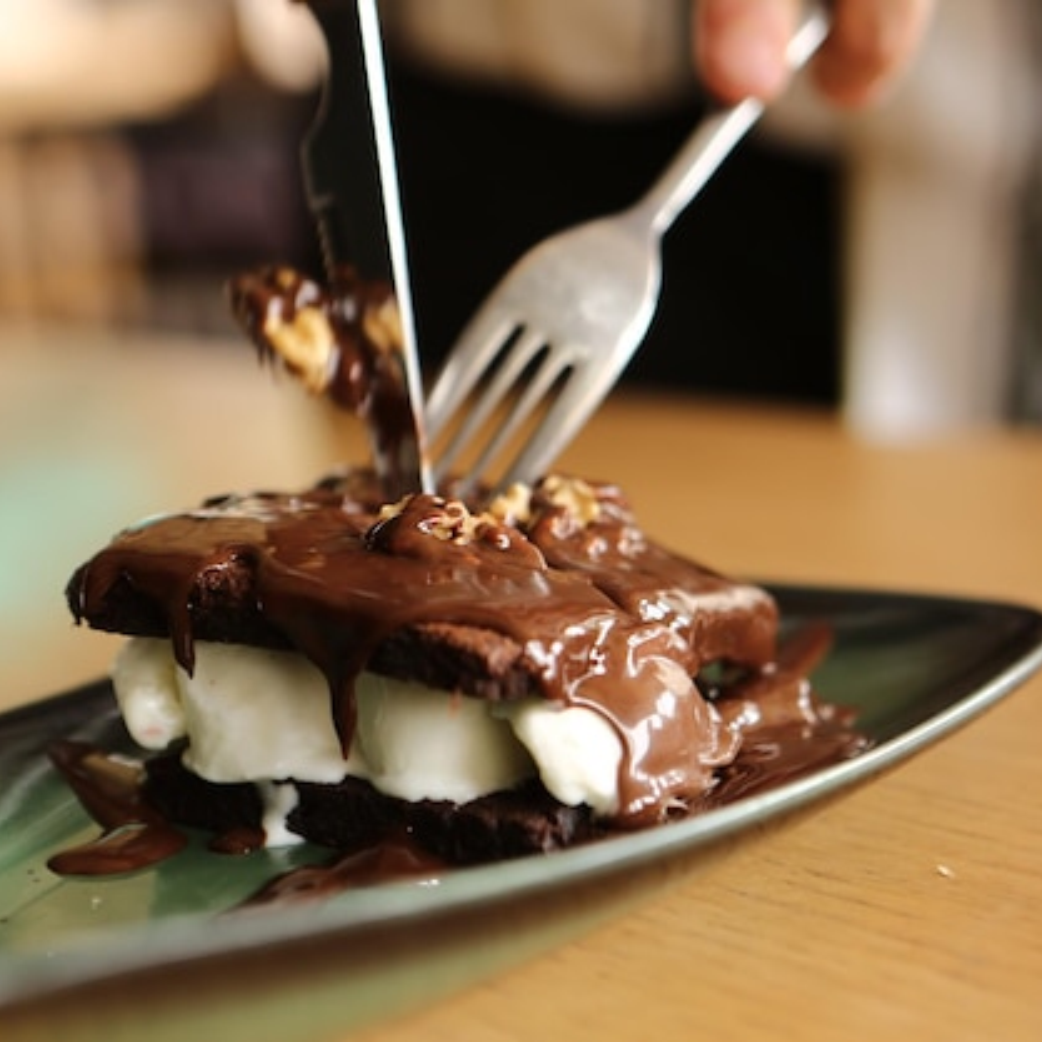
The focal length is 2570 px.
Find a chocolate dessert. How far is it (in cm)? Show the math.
Position in the image: (423, 660)
Edges: (71, 608), (843, 713)
Size in pixels = sqrt((843 - 71)^2 + (713 - 608)^2) = 779 px
True size: about 10.5 cm
Depth = focal length * true size / size in pixels = 2570 * 10.5 / 779 = 34.6 cm
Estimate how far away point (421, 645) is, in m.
0.327
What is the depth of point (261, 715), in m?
0.357
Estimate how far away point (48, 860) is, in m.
0.349
